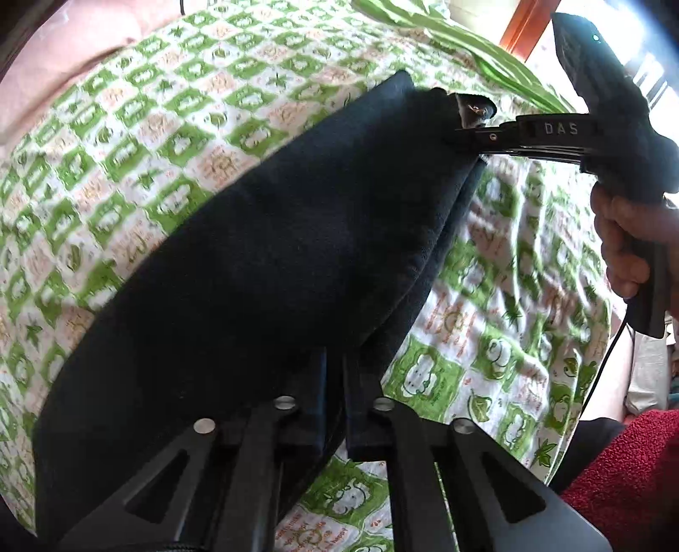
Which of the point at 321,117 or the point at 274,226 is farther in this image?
the point at 321,117

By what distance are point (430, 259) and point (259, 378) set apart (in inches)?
4.77

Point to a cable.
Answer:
(604, 360)

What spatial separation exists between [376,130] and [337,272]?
4.37 inches

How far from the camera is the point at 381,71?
0.712 ft

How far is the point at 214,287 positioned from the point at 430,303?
12.6cm

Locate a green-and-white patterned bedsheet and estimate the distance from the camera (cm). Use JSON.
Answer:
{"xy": [149, 128], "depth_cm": 16.1}

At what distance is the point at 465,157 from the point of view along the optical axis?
163 mm

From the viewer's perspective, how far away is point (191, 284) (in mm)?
118

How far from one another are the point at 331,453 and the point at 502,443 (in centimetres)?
12.3

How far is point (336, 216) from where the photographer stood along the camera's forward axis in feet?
0.461

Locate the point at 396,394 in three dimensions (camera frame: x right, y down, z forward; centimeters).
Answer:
(3.6, 6.2, 13.7)

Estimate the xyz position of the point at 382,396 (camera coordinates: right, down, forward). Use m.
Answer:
(0.016, 0.036, 0.080)

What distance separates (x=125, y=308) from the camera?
108 millimetres

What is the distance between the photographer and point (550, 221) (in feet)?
0.594

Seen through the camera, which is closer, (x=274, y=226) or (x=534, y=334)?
(x=274, y=226)

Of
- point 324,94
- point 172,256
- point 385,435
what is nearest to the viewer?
point 385,435

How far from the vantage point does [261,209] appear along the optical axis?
5.23 inches

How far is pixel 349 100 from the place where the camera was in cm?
19.5
